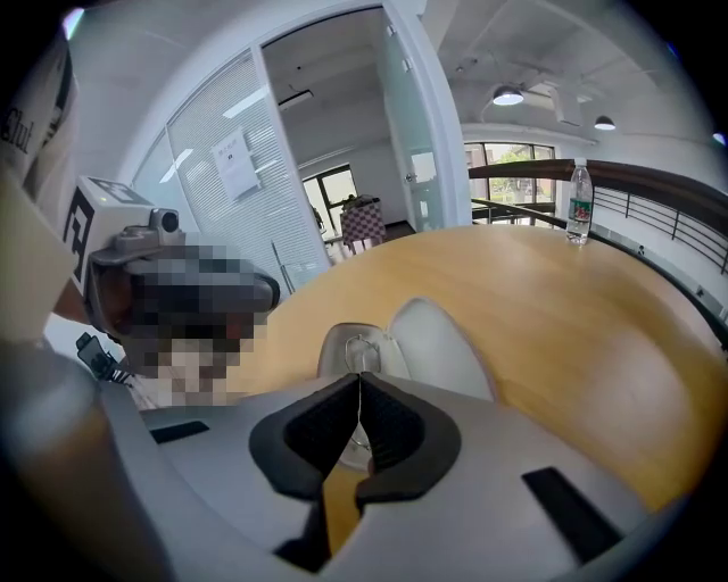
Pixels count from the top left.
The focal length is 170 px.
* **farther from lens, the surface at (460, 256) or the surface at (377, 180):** the surface at (377, 180)
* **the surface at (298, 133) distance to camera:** 262 centimeters
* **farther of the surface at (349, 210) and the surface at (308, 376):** the surface at (349, 210)
